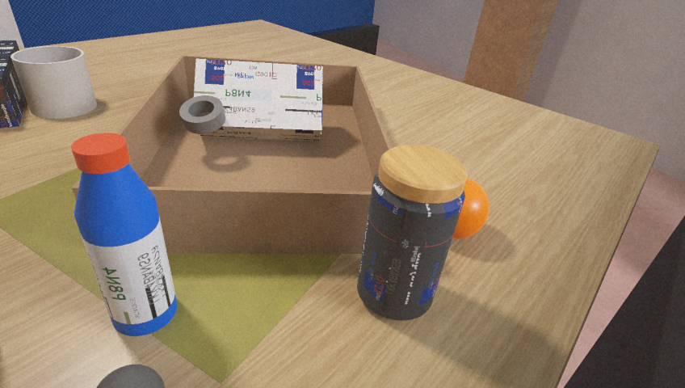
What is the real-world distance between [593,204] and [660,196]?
194.7cm

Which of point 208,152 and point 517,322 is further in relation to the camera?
point 208,152

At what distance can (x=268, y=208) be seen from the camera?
37.9 centimetres

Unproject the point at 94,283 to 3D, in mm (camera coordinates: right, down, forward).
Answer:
(-220, 79, 359)

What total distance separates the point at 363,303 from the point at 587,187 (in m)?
0.408

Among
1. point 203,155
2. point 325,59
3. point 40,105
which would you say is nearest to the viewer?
point 203,155

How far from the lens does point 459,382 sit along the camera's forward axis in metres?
0.312

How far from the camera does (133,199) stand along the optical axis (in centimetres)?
26.5

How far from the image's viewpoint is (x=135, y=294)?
296 millimetres

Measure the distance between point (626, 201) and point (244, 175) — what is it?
52.0cm

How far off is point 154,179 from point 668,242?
900 millimetres

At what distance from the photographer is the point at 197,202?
368 mm

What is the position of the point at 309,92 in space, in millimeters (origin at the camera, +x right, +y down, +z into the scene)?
(-46, -142, 567)

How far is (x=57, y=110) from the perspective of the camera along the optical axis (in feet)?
1.986

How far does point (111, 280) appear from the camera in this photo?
0.285 meters

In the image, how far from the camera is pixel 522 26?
2.179 m

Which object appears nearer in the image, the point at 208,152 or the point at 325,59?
the point at 208,152

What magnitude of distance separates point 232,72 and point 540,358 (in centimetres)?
49.1

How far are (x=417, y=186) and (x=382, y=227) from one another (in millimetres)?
47

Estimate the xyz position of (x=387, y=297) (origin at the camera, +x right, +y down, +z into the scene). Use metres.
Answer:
(0.037, 0.086, 0.337)

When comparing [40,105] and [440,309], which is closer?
[440,309]

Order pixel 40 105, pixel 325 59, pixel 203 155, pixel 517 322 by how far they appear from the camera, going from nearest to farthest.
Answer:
pixel 517 322, pixel 203 155, pixel 40 105, pixel 325 59

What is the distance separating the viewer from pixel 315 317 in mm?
351
